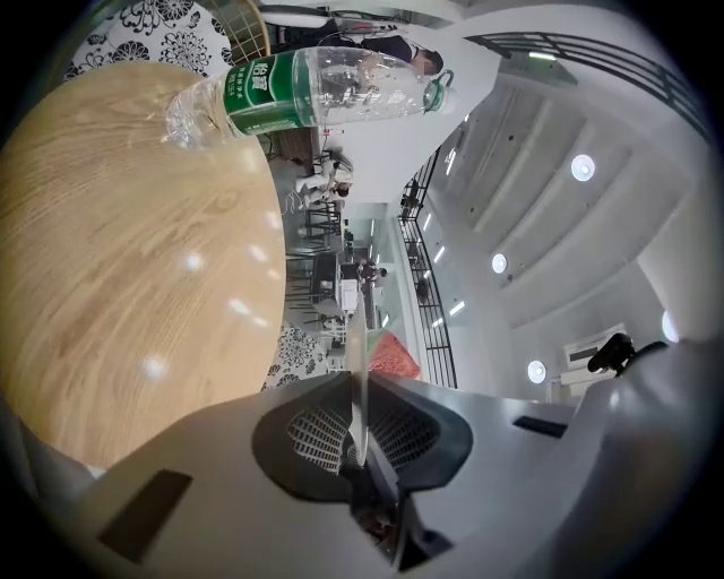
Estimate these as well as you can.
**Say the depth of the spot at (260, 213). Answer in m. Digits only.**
0.33

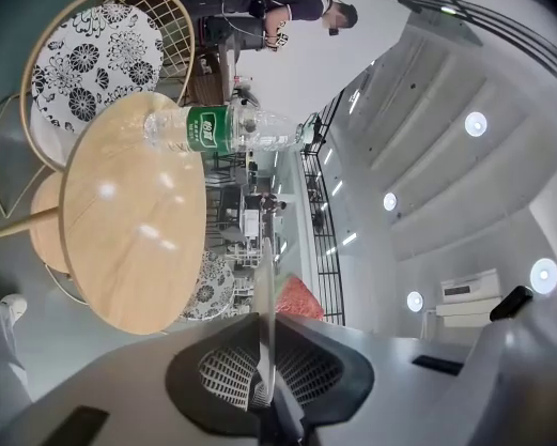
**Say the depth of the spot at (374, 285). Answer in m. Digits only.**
4.42

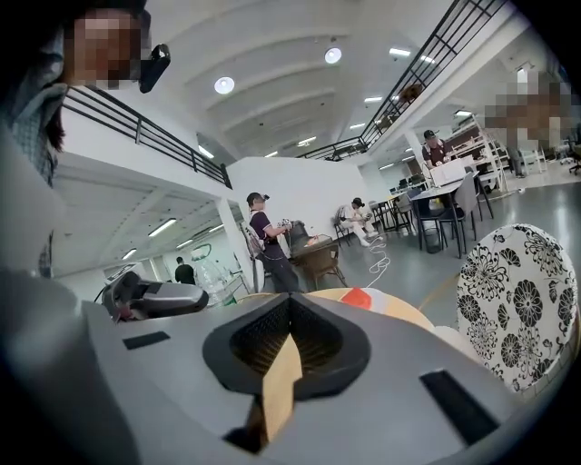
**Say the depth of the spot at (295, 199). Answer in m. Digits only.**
3.53

